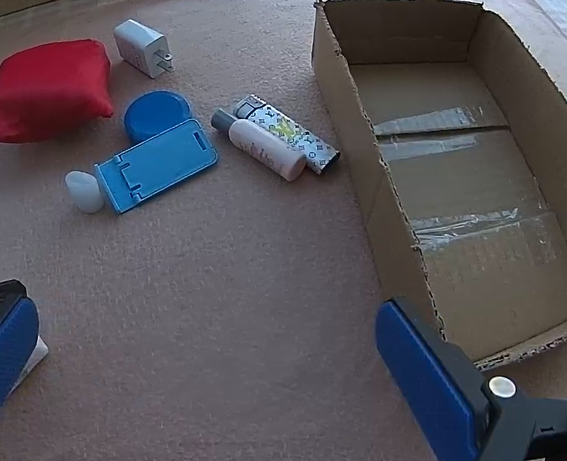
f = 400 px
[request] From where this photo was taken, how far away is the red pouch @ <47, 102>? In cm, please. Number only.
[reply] 22.8
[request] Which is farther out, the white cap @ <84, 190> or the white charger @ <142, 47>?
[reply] white charger
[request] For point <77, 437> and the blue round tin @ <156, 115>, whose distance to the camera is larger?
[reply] blue round tin @ <156, 115>
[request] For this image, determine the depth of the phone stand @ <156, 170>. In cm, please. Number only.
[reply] 25.1
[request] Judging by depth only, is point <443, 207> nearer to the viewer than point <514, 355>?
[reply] no
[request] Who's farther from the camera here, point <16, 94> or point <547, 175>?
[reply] point <547, 175>
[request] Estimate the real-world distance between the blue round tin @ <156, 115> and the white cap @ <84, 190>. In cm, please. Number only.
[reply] 7.9
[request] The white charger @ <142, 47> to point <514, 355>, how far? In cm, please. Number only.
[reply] 31.5
